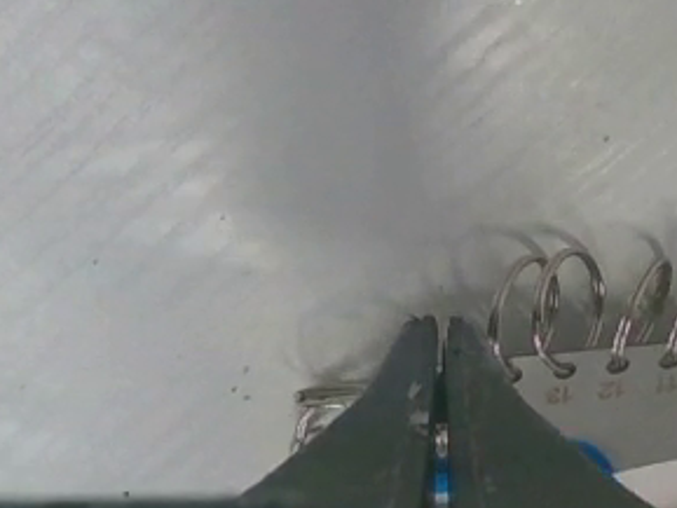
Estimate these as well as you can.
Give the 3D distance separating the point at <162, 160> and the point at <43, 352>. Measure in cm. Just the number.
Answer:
4.5
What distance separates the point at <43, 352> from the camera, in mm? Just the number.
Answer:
174
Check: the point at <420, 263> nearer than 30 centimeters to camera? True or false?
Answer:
True
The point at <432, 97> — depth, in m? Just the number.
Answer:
0.153
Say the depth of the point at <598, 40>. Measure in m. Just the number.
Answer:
0.148
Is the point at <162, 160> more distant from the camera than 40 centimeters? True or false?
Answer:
False
